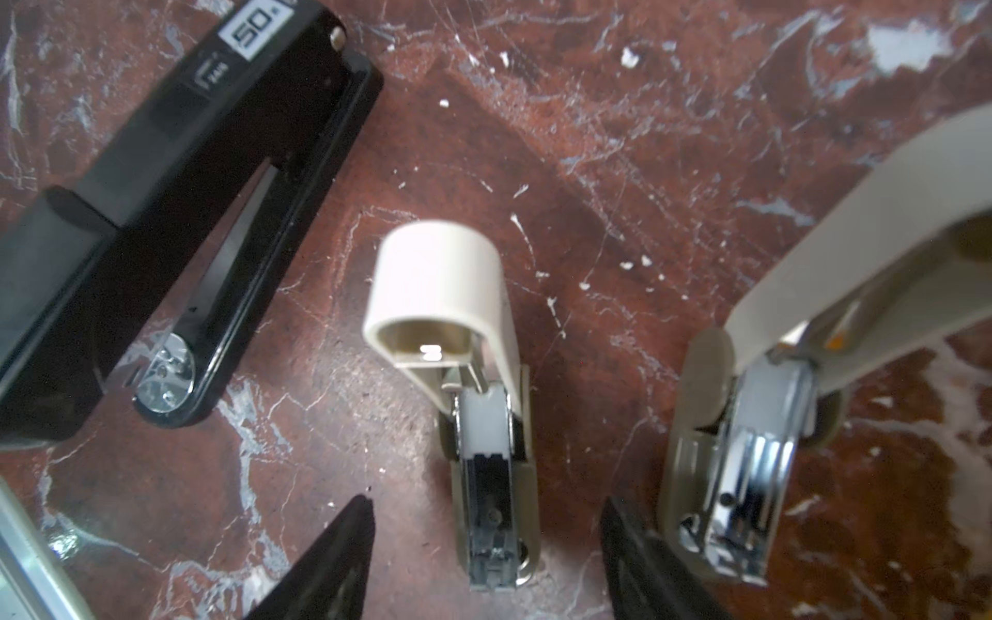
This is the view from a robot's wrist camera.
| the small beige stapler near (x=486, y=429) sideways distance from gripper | 0.2 cm to the right |
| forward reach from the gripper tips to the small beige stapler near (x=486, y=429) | 1.2 cm |
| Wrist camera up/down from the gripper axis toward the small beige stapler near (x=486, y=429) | up |
